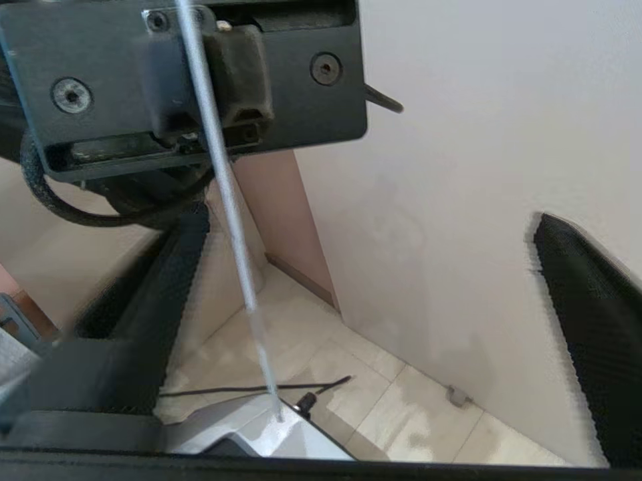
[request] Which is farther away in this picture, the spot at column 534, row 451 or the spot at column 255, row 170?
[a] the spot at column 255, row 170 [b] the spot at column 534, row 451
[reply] a
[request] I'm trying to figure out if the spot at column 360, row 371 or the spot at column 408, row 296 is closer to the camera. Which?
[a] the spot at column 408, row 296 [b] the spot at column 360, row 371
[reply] a
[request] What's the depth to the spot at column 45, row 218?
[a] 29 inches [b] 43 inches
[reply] a
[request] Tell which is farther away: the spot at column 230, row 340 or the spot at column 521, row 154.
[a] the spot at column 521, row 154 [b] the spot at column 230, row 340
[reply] b
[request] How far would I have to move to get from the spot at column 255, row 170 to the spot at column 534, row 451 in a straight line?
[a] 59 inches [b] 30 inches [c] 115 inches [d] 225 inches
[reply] b
